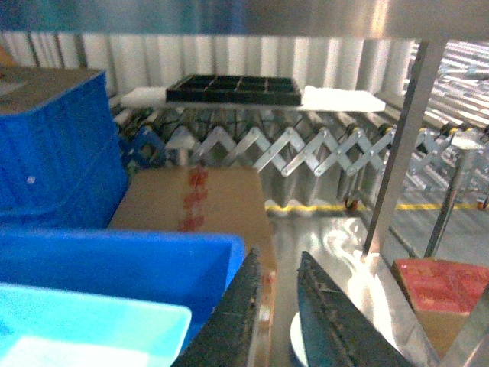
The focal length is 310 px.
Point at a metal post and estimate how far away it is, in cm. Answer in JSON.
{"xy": [397, 146], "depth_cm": 74.4}
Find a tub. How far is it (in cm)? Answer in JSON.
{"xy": [85, 329], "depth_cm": 42.9}
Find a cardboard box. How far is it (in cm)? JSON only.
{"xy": [199, 202], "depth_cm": 82.3}
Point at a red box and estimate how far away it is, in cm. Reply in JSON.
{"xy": [443, 284], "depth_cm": 88.3}
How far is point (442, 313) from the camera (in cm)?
80.2
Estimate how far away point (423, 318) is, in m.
0.807
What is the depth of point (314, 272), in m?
0.087
